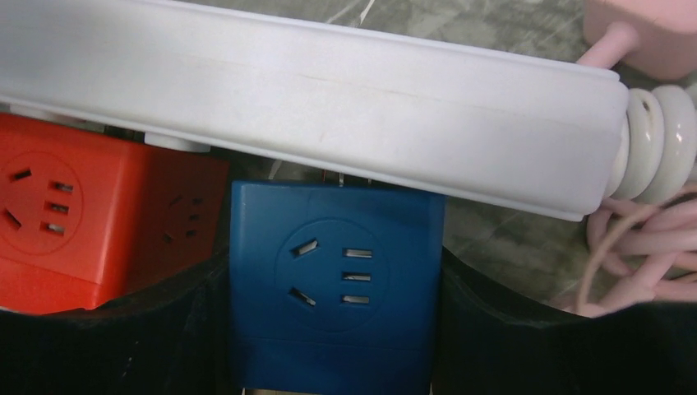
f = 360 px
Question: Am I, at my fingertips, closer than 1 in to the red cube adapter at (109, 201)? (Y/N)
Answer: N

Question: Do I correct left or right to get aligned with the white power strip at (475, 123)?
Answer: right

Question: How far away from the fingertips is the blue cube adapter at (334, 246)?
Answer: roughly 5.4 cm

